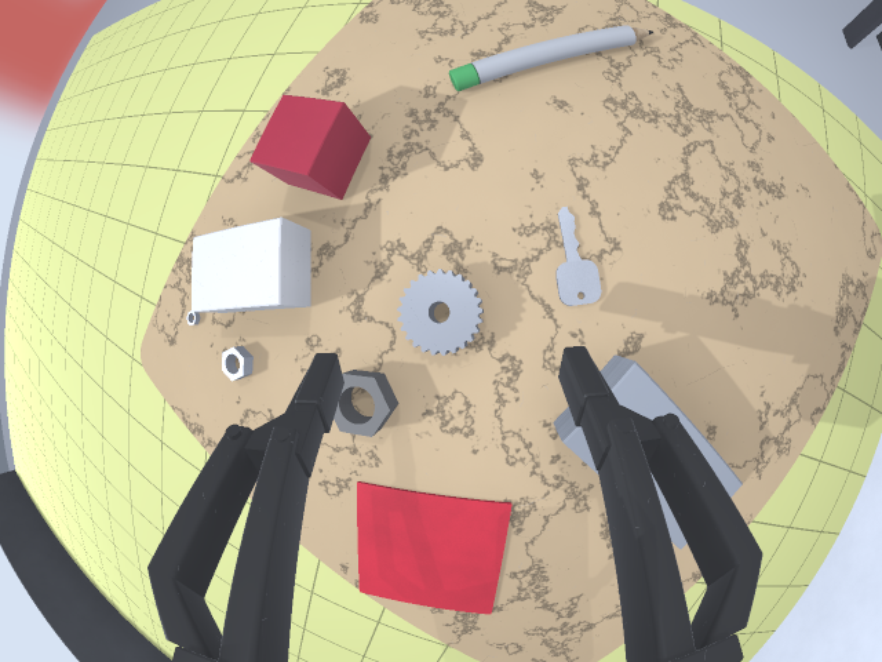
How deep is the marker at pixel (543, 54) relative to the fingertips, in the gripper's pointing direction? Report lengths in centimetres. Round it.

Approx. 14 centimetres.

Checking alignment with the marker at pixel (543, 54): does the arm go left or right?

Right.

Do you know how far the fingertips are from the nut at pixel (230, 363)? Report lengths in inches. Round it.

Approx. 7 inches.

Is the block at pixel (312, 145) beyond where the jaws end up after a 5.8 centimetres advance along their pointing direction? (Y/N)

Y.

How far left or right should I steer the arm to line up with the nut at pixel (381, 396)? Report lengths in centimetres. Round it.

3 centimetres left.

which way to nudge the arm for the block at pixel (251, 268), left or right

Left.

